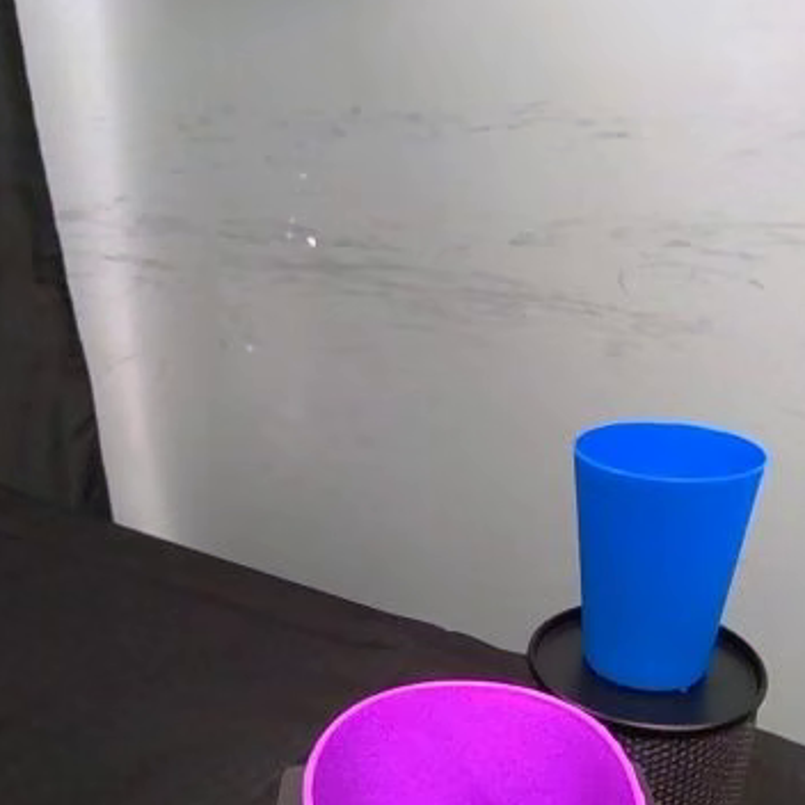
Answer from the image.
> Figure out the length of the blue cup.
1. 0.172 metres
2. 0.095 metres
3. 0.312 metres
2. 0.095 metres
> Looking at the picture, what's the actual width of the blue cup?
1. 0.028 metres
2. 0.051 metres
3. 0.094 metres
4. 0.172 metres
2. 0.051 metres
> Please tell me the depth of the blue cup as seen from the camera.
1. 0.141 metres
2. 0.276 metres
3. 0.541 metres
4. 0.072 metres
2. 0.276 metres
